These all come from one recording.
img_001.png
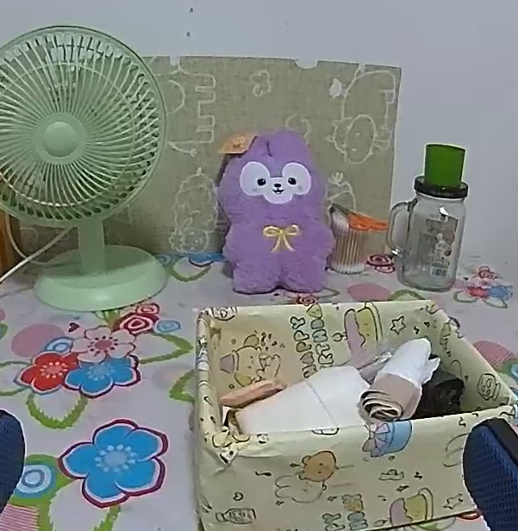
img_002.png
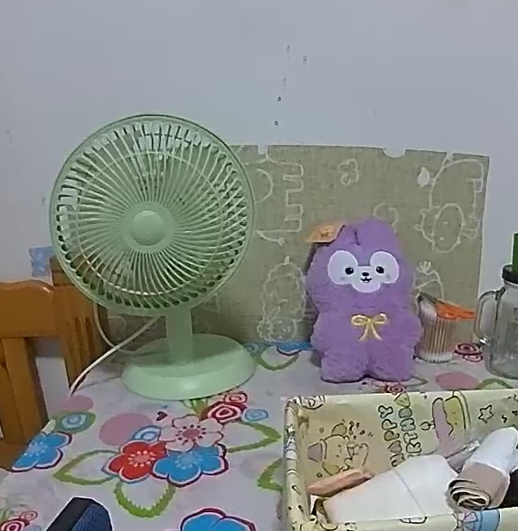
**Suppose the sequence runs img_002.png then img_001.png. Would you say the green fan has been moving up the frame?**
Yes

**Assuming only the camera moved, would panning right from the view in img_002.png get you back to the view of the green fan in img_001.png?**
Yes

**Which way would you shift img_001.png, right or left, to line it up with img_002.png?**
Right

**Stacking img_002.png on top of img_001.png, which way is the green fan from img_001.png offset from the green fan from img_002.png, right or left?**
Left

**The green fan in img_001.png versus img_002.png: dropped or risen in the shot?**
Risen

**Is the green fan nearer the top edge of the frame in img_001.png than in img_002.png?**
Yes

